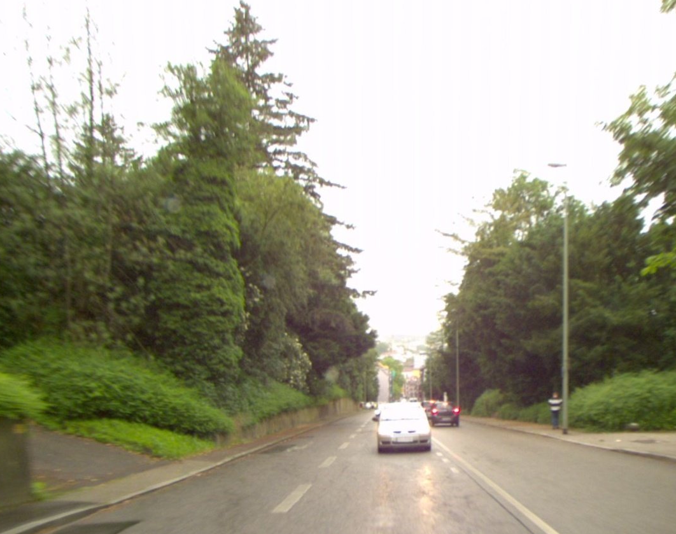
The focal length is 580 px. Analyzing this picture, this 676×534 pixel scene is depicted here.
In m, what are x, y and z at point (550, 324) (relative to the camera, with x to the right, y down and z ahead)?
(10.69, 2.75, 28.03)

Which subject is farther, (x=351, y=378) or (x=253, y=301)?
(x=351, y=378)

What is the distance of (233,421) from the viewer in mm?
21796

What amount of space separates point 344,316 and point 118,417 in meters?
27.3

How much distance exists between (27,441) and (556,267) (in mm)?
23776

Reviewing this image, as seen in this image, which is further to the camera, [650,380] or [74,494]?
[650,380]

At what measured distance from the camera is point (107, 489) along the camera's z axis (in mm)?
11926

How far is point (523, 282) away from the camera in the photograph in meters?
28.6

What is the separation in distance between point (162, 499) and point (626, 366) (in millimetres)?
20986

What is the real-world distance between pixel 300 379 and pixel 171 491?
91.8ft

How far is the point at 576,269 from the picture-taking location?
1066 inches

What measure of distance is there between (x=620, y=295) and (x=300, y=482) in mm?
20189

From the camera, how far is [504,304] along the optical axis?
95.1ft

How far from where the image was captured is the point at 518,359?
33.9 meters

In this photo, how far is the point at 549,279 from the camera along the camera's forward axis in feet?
93.5

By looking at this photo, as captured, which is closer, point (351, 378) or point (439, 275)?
point (439, 275)

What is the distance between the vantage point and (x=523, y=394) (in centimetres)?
3453

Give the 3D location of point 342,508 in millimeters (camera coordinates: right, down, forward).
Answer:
(71, 3784, 8688)

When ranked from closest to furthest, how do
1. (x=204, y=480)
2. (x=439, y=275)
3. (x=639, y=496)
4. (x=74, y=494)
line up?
(x=639, y=496), (x=74, y=494), (x=204, y=480), (x=439, y=275)

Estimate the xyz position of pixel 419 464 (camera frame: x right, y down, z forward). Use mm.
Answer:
(2100, 4931, 13937)

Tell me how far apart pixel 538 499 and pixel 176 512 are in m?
6.05

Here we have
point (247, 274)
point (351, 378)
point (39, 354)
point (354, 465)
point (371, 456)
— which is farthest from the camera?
point (351, 378)

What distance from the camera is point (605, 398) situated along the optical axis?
2079 cm
